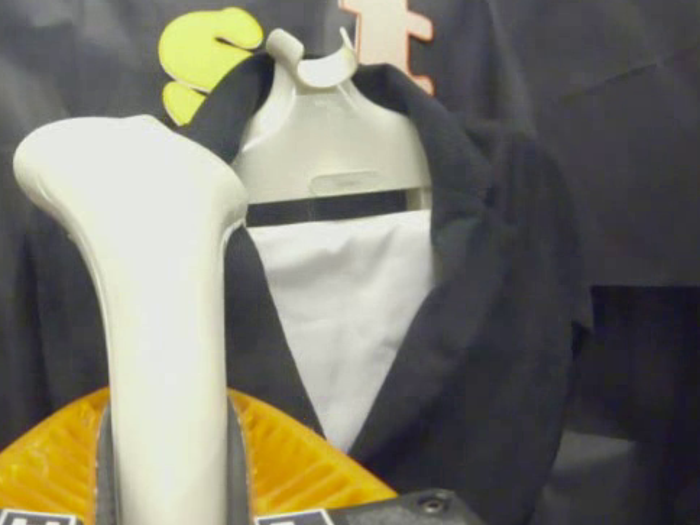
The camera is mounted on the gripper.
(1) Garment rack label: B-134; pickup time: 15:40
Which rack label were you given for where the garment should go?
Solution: The garment should go to the rack labelled B-134.
(2) How much distance separates the camera from point (172, 522), in metres?
Solution: 0.088 metres
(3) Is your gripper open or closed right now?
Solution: Partly closed, around an object
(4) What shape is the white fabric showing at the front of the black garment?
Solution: A triangle pointing down
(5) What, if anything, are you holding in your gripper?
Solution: I'm holding a smooth, cream-white object with a long body and a wider, rounded top.
